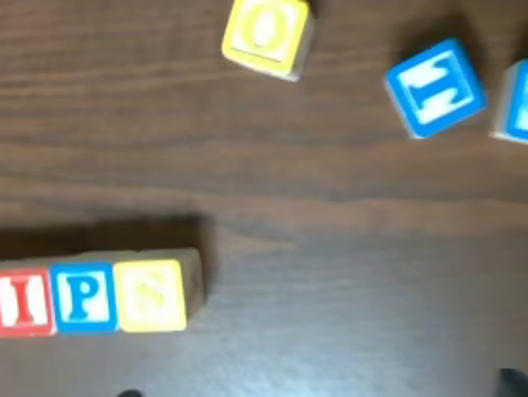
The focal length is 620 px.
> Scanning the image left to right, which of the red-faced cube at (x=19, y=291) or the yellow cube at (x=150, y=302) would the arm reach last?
the yellow cube
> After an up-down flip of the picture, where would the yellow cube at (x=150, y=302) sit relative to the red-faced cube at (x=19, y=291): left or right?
right
